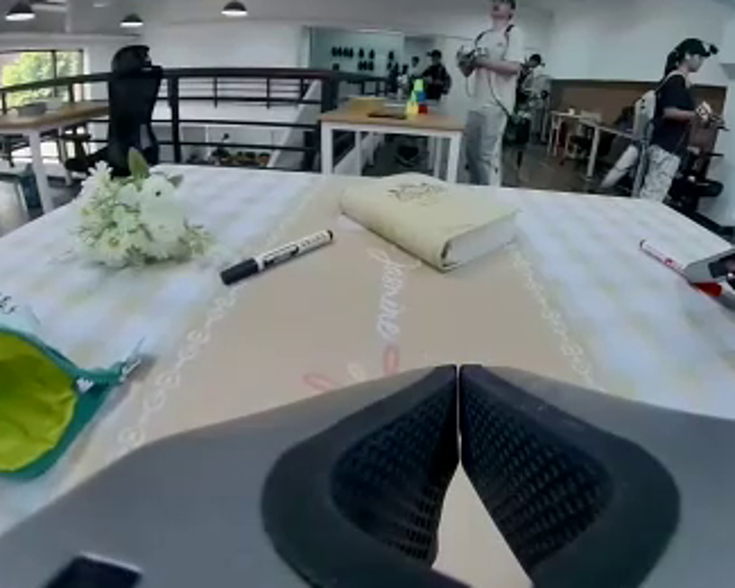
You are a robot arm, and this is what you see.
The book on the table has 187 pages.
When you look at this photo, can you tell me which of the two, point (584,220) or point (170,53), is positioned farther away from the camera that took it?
point (170,53)
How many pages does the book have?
The book has 187 pages.
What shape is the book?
Rectangular and thick.
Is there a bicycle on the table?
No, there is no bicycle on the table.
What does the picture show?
A gripper faces a covered table holding white flowers, markers, a book and a green pouch, with people and desks in the room behind.
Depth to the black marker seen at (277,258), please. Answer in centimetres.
39.5 cm
